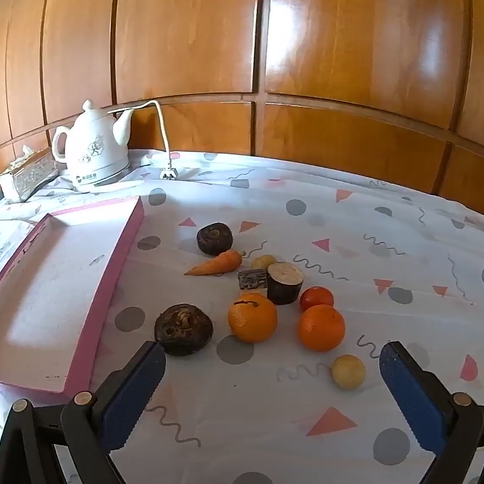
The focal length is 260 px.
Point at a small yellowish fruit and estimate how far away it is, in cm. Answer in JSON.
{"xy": [349, 372], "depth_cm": 17.7}
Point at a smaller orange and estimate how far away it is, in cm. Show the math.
Location: (321, 324)
Opposite edges: (321, 304), (321, 351)
Size in the image = 351 - 304 = 47 px
Real size ~ 3.8 cm
Depth = focal length * real size / size in the image = 260 * 3.8 / 47 = 21.0 cm
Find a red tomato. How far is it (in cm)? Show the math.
Location: (316, 295)
Opposite edges: (299, 300), (332, 294)
Size in the image = sqrt((332 - 299)**2 + (300 - 294)**2) = 34 px
Real size ~ 3.0 cm
Depth = focal length * real size / size in the image = 260 * 3.0 / 34 = 22.9 cm
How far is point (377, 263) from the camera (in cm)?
31.2
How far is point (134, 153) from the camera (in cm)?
52.9
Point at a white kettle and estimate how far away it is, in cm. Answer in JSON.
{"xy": [97, 153], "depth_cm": 40.9}
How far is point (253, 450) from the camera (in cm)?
14.1
